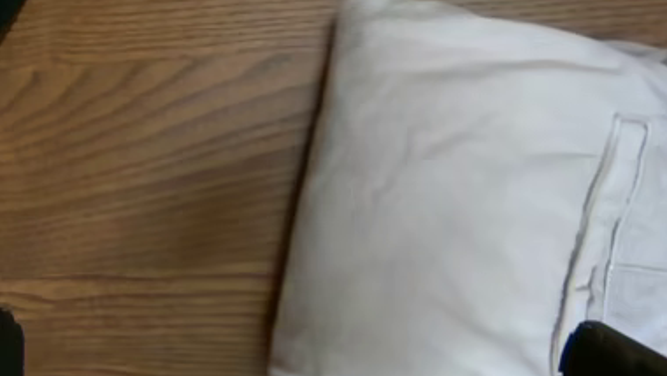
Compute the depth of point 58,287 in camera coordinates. ~326 millimeters.
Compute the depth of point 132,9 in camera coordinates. ~321 millimeters.
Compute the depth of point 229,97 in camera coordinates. ~325 millimeters.
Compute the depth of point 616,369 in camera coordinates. ~86 millimeters.
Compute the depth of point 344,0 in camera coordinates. ~323 millimeters.
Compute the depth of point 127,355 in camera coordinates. ~329 millimeters.
